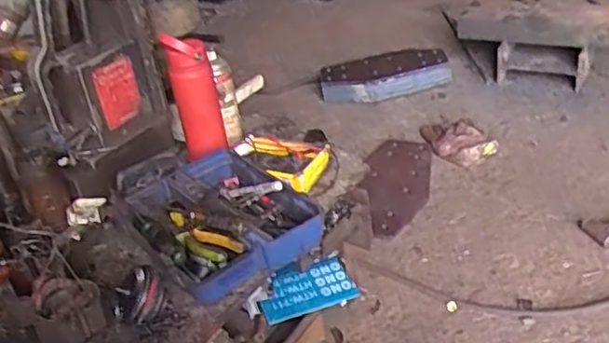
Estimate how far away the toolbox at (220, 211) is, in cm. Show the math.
Edge pixels: (158, 265), (303, 193)
True span ~ 25.0 cm
Apparent span = sqrt((303 - 158)**2 + (265 - 193)**2) = 162 px
Focal length ~ 650 px
Distance = focal length * true span / apparent span = 650 * 25.0 / 162 = 100.3 cm
